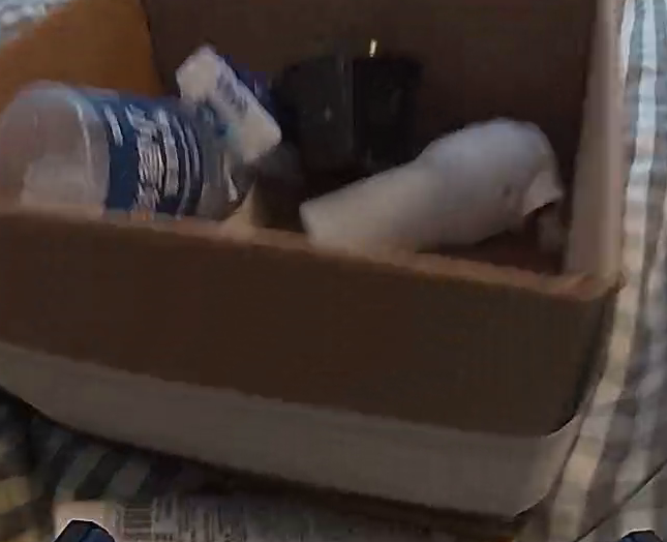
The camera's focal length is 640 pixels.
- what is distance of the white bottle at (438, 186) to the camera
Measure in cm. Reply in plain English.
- About 23.2 cm from the camera.
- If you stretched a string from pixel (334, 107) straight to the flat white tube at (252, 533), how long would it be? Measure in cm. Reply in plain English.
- roughly 14.7 cm
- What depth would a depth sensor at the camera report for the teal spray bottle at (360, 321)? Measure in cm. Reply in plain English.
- The camera can't see the teal spray bottle from here.
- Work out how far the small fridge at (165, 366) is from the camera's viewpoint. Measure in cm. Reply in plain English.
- I'd need a view that shows the small fridge, and this one doesn't.
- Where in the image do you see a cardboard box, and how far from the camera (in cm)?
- (263, 321), 12.1 cm
